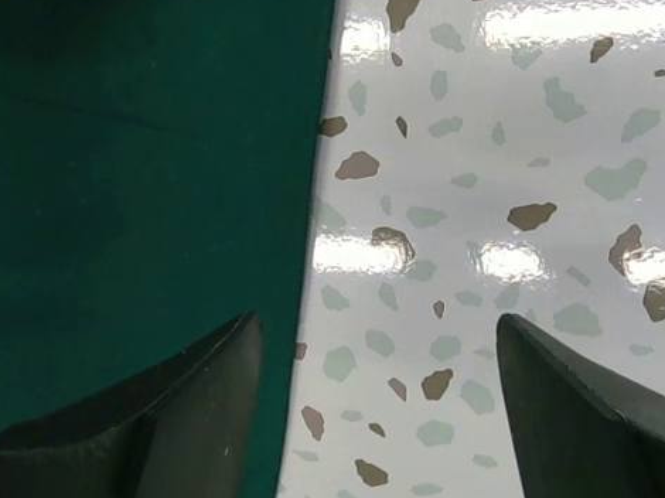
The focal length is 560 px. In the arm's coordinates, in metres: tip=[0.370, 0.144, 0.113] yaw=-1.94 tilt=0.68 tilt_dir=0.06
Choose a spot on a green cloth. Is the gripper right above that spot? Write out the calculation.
Green cloth: at (119, 123)
Where the gripper would land: (455, 244)
Error right in the picture ~ -0.166 m
Error up in the picture ~ 0.050 m
Picture right, in the arm's axes = (cos(yaw), sin(yaw)) = (cos(-1.94), sin(-1.94)) = (-0.361, -0.933)
Picture up, in the arm's axes = (-sin(yaw), cos(yaw)) = (0.933, -0.361)
Move = error right * picture right + error up * picture up = -0.166 * (-0.361, -0.933) + 0.050 * (0.933, -0.361) = (0.107, 0.137) m
Target = tip + move = (0.370, 0.144) + (0.107, 0.137) = (0.477, 0.281) m
Length of the move = sqrt(0.107**2 + 0.137**2) = 0.174 m
Lined up (within 0.02 m)? 0.174 >= 0.02, so no
